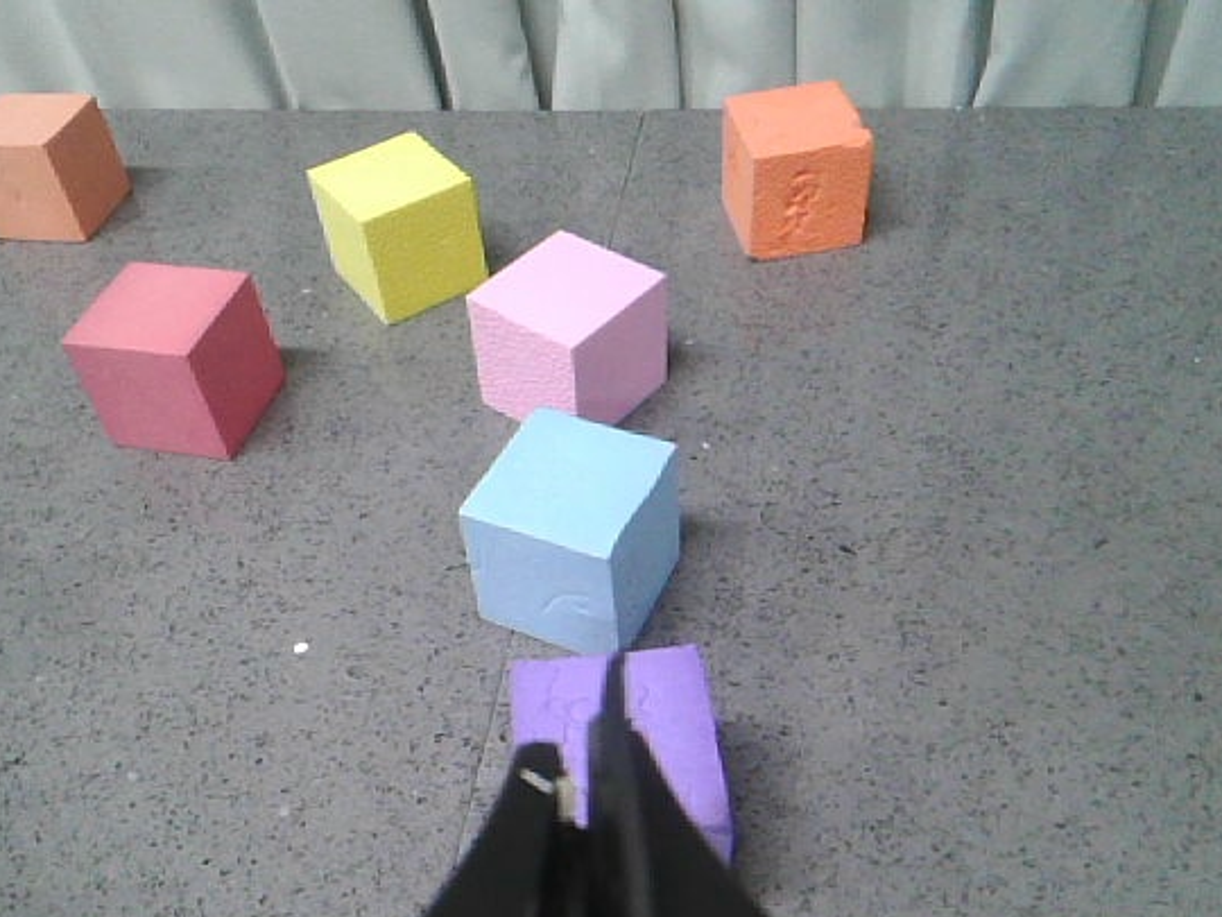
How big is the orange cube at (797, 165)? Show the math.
Physical size ≈ 8.3 cm
Endpoints: (797, 87), (797, 254)
Size in the image = 254 − 87 = 167 px
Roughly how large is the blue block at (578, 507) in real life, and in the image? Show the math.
Physical size ≈ 8.3 cm
Endpoints: (531, 636), (609, 425)
Size in the image = √((609 − 531)² + (636 − 425)²) = 225 px
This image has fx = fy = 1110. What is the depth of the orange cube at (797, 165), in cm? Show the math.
Distance = focal length × physical size ÷ size in the image = 1110 × 8.3 ÷ 167 = 55.2 cm
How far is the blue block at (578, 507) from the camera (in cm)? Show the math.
Distance = focal length × physical size ÷ size in the image = 1110 × 8.3 ÷ 225 = 40.9 cm
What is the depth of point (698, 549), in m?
0.443
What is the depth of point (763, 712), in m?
0.388
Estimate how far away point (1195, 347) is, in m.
0.499
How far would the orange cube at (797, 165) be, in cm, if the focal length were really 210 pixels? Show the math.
Distance = focal length × physical size ÷ size in the image = 210 × 8.3 ÷ 167 = 10.4 cm
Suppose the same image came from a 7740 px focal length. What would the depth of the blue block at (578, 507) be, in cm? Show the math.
Distance = focal length × physical size ÷ size in the image = 7740 × 8.3 ÷ 225 = 285.5 cm
